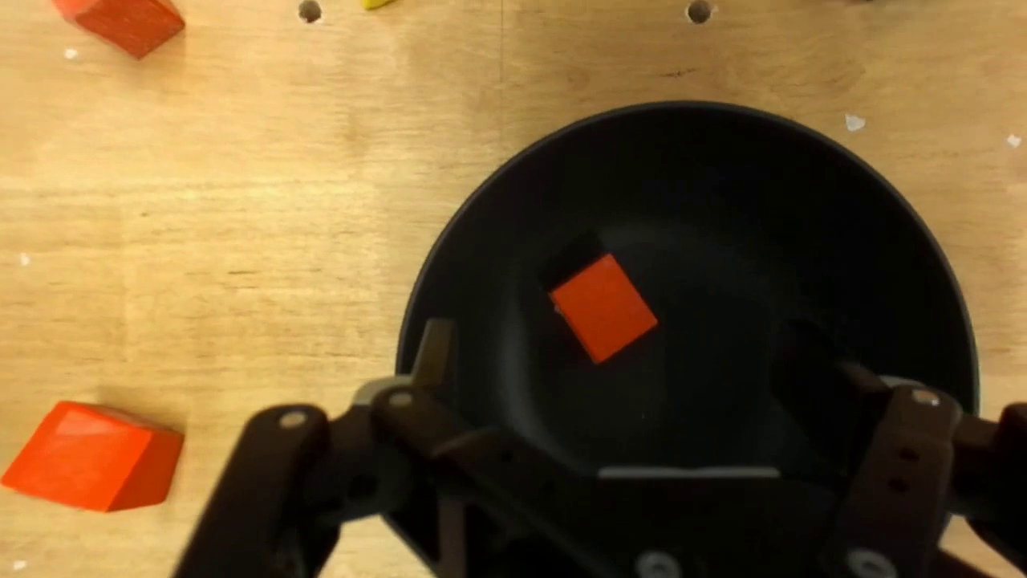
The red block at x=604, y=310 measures 1.1 in across.
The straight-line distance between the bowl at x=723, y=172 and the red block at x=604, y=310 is 2.5 in.
